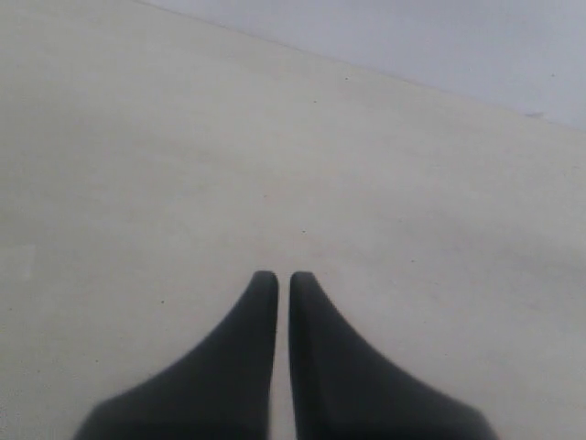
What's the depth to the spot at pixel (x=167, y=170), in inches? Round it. I'd estimate 15 in.
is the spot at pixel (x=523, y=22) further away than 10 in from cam yes
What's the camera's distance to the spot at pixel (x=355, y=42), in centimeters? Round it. Depth: 61 cm.
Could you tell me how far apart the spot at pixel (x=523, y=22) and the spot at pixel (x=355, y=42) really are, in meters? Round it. approx 0.21 m
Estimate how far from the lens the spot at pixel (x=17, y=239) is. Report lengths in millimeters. Around 289 mm.
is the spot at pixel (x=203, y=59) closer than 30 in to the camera yes
